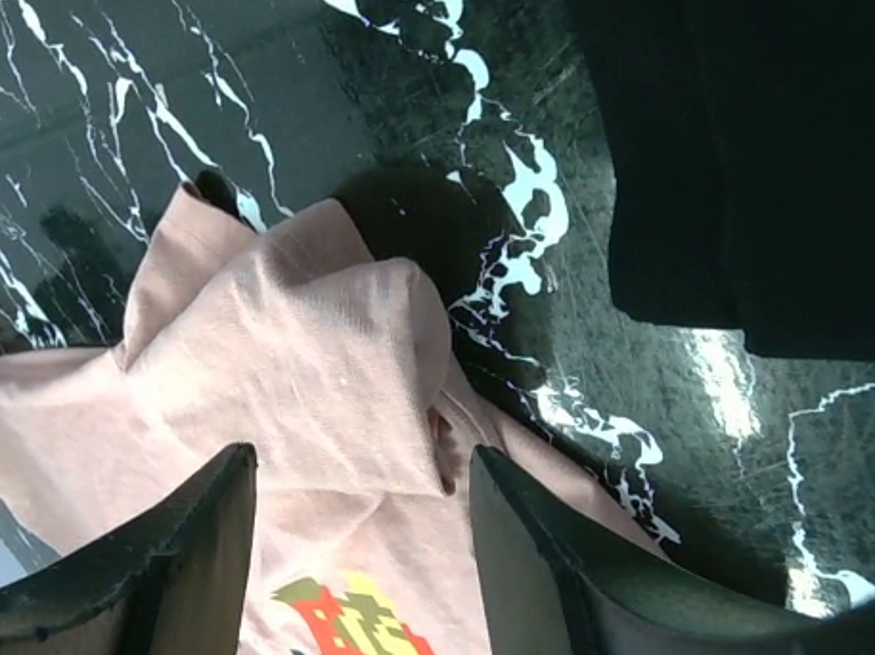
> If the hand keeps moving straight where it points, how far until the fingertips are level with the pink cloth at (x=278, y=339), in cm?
Around 5.9 cm forward.
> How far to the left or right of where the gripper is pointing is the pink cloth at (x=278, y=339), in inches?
Close to 0.9 in to the left.
